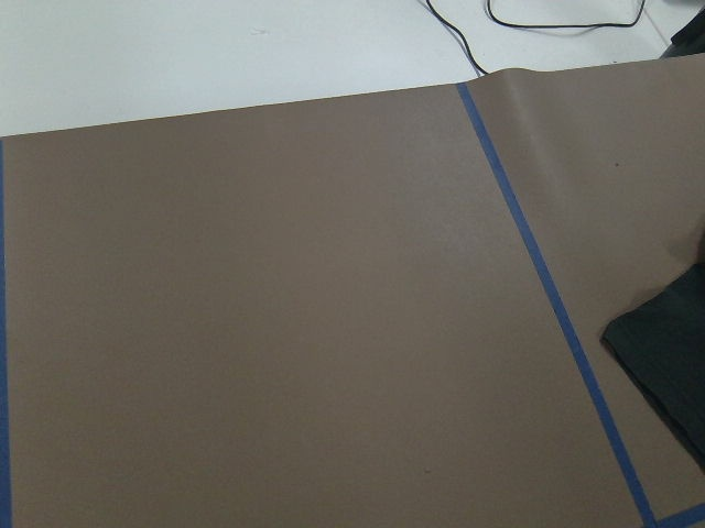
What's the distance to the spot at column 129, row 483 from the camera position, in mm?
About 320 mm

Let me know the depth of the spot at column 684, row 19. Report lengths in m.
About 0.752 m

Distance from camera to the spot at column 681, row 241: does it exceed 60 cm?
No

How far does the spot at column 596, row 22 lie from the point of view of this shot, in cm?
About 72.1 cm

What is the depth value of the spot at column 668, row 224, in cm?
About 45.9 cm

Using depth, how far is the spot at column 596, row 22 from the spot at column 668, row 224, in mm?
About 409 mm

